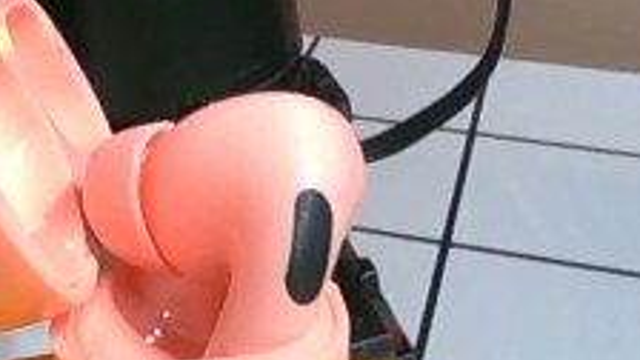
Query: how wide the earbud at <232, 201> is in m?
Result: 0.019
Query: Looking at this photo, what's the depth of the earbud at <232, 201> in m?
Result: 0.082
